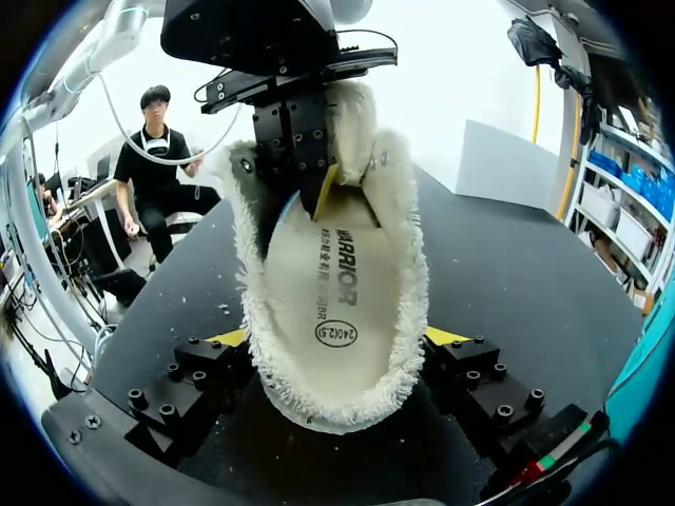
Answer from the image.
distant one of the spot at [228, 358], the spot at [159, 305]: The spot at [159, 305].
depth of the spot at [417, 240]: 9.3 cm.
the spot at [173, 337] distance from viewpoint: 11.1 cm.
the spot at [451, 272] range from camera: 17.5 cm.
the spot at [397, 397] observed depth: 6.0 cm.
the spot at [473, 84] depth from viewpoint: 104.1 cm.
